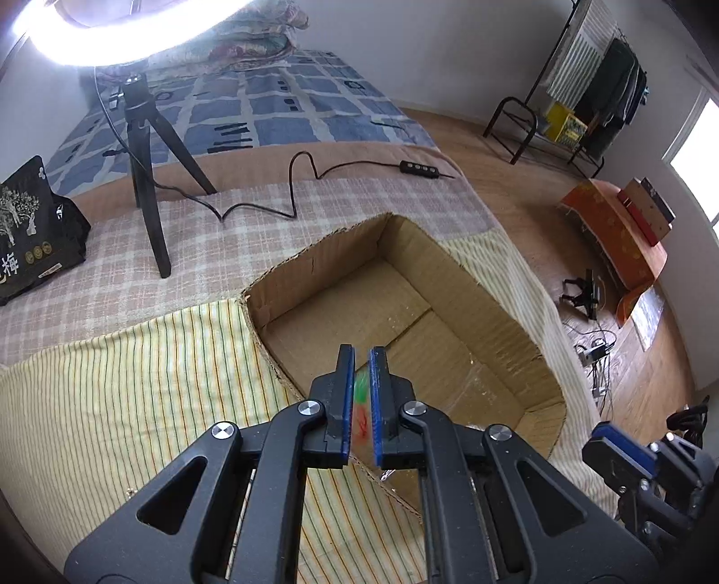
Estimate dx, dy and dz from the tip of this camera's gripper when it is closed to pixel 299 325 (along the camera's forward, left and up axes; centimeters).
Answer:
(10.5, 5.3, -0.1)

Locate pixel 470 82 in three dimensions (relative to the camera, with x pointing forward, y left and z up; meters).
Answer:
(1.376, -0.727, 1.335)

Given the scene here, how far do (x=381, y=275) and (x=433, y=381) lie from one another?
11.7 cm

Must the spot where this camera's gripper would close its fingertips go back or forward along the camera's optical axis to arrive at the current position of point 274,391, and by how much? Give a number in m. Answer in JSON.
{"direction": "forward", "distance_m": 0.074}

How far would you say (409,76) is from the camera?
1281 mm

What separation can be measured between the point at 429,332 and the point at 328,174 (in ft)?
0.84

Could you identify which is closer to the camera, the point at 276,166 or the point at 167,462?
the point at 167,462

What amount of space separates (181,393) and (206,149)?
0.39m

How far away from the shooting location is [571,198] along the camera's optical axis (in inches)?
45.59

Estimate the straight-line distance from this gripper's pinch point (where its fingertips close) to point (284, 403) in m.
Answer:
0.11

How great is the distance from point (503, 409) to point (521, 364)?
50 millimetres

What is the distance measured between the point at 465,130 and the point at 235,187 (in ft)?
5.60

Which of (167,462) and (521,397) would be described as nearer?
(167,462)

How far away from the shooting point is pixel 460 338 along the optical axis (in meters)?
0.27

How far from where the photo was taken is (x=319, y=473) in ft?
0.58

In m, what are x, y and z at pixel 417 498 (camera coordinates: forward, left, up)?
(0.174, -0.046, -0.177)

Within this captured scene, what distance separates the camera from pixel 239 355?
0.698ft

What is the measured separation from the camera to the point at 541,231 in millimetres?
1080

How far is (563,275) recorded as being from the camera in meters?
0.95

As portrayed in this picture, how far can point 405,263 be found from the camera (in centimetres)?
28.0

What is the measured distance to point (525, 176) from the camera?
1393 millimetres

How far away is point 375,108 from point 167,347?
69.3 centimetres

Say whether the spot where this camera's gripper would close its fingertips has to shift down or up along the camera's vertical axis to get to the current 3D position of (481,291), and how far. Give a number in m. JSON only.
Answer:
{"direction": "up", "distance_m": 0.028}

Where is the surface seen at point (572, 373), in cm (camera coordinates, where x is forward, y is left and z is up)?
(28.0, -28.8, -12.2)

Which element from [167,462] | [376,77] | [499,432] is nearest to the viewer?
[499,432]

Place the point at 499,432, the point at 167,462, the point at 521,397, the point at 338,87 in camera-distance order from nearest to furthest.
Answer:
the point at 499,432, the point at 167,462, the point at 521,397, the point at 338,87

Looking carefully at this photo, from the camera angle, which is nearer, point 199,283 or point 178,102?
point 199,283
